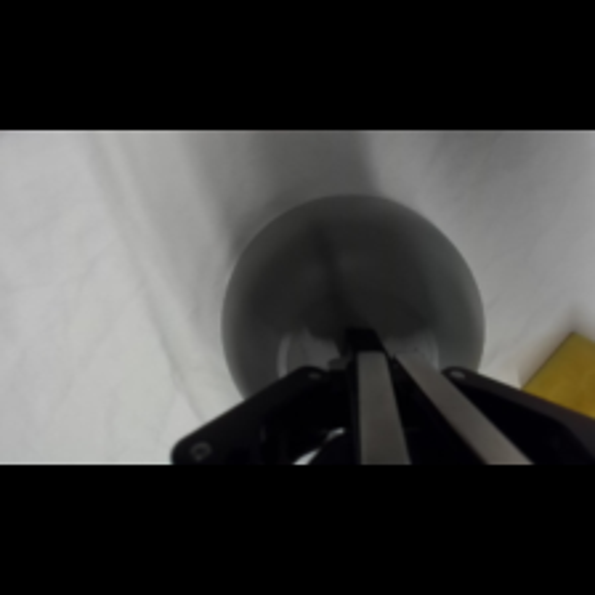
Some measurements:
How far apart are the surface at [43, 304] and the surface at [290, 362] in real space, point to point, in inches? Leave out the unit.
7.7
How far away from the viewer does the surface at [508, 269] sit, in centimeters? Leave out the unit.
21.3
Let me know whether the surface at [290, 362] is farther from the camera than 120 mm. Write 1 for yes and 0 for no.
1
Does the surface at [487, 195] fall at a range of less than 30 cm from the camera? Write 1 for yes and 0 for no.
1
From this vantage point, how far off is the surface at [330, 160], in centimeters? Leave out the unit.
20.0
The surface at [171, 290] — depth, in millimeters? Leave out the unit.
226
